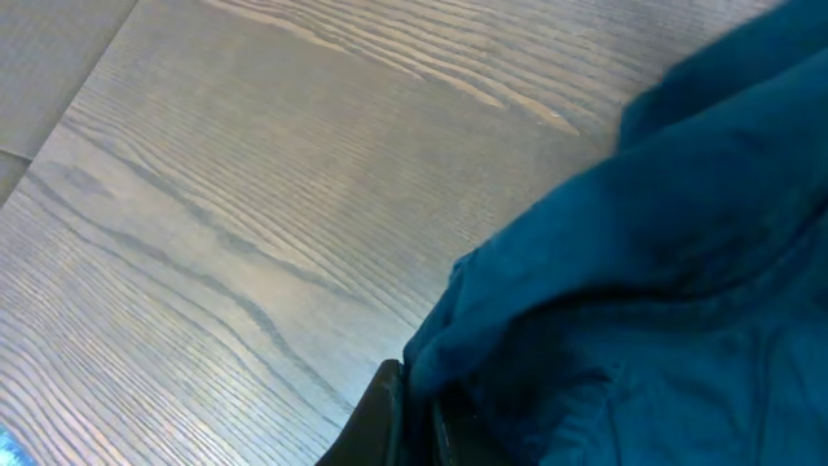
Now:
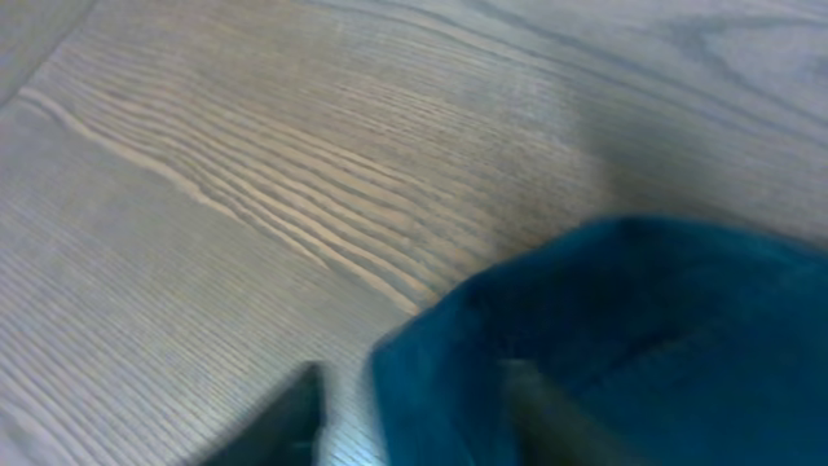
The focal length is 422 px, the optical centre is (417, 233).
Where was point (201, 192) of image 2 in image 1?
[315, 36]
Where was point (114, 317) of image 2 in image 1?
[258, 130]
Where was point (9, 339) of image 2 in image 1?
[182, 153]
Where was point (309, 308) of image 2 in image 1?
[410, 108]
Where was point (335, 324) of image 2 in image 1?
[431, 117]
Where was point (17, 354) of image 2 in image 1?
[189, 162]
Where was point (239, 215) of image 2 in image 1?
[349, 49]
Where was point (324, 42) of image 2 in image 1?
out of view
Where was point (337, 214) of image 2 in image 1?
[427, 40]
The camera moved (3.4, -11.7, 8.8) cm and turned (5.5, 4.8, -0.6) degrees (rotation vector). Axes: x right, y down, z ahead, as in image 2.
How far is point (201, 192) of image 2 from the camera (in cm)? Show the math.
In image 1: (315, 36)
Lens distortion: small
Without the rotation = (315, 36) rotated by (-5.5, -4.8, 0.6) degrees = (283, 78)
Shift in y = 78 - 192 = -114 px
Pixels from centre = 78 - 233 = -155 px
Depth = (focal length * move down - pixels from centre * move ahead) / shift = (422 * (-11.7) - (-155) * 8.8) / (-114) = (-4937.4 - (-1364)) / (-114) = -3573.4 / (-114) = 31.3 cm
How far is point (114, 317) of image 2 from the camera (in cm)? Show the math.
In image 1: (258, 130)
Lens distortion: small
Without the rotation = (258, 130) rotated by (-5.5, -4.8, 0.6) degrees = (221, 167)
Shift in y = 167 - 317 = -150 px
Pixels from centre = 167 - 233 = -66 px
Depth = (focal length * move down - pixels from centre * move ahead) / shift = (422 * (-11.7) - (-66) * 8.8) / (-150) = (-4937.4 - (-580.8)) / (-150) = -4356.6 / (-150) = 29.0 cm
